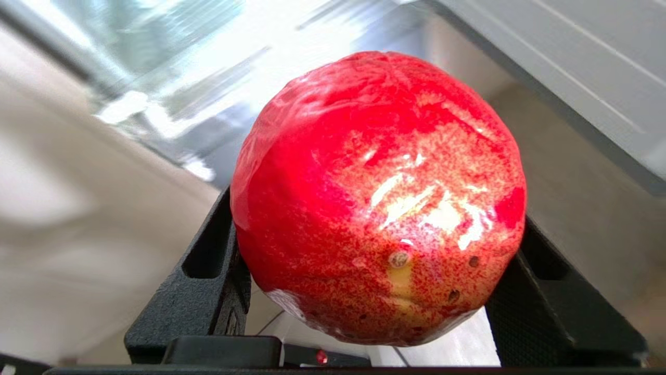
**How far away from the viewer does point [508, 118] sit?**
About 1.244 meters.

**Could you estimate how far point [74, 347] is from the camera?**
About 1.287 meters.

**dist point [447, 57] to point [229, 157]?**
About 0.630 meters.

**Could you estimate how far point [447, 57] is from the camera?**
About 0.907 meters.

